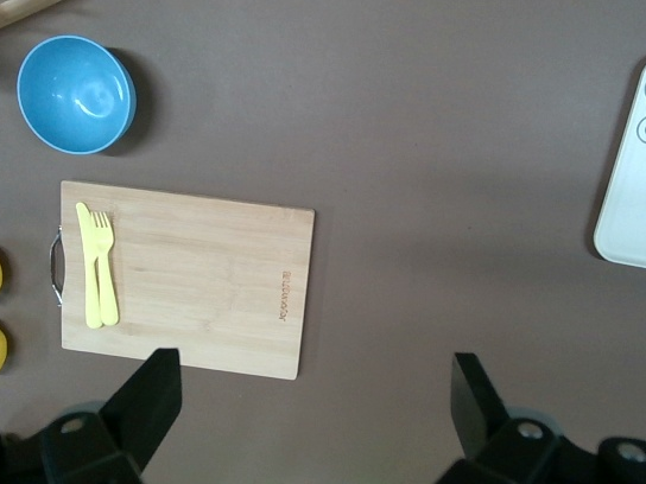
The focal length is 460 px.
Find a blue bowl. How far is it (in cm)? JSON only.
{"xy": [76, 93], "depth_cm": 56.5}
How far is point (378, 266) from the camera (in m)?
0.610
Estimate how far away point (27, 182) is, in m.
0.605
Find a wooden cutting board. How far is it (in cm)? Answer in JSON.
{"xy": [211, 271], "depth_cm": 60.6}
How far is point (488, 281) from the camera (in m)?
0.609
